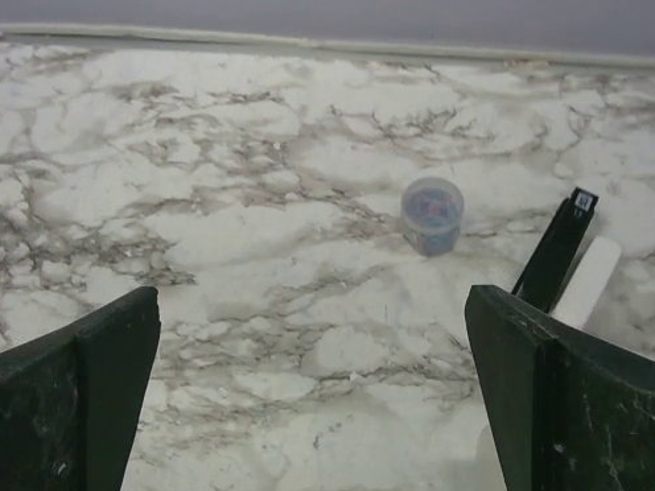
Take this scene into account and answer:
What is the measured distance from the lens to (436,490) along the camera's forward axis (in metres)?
0.428

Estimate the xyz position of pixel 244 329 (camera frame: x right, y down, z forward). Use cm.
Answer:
(-8.0, 8.2, 51.2)

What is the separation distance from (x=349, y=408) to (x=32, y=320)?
0.345 m

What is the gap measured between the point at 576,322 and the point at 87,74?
67.5cm

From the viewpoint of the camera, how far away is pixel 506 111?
0.589 metres

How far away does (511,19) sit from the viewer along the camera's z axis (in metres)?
0.604

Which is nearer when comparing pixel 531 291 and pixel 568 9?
pixel 531 291

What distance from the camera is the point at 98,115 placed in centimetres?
67.0

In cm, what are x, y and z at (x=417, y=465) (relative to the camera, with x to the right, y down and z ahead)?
(7.6, 18.4, 43.8)

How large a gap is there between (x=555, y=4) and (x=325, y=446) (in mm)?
532

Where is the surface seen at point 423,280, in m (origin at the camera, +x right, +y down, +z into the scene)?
(0.094, 0.034, 0.511)

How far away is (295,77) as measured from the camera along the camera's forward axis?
65.7 centimetres

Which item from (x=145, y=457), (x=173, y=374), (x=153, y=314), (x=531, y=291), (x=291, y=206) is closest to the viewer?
(x=153, y=314)

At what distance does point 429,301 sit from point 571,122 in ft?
0.885

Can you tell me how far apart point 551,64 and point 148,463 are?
2.014 ft

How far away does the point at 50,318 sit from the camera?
0.549m

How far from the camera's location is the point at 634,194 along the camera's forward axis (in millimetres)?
522

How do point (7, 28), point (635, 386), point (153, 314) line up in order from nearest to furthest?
point (635, 386) < point (153, 314) < point (7, 28)

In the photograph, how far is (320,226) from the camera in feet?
1.814

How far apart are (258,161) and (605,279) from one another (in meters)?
0.379

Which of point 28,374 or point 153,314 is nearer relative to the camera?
point 28,374

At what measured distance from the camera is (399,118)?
60.5 centimetres
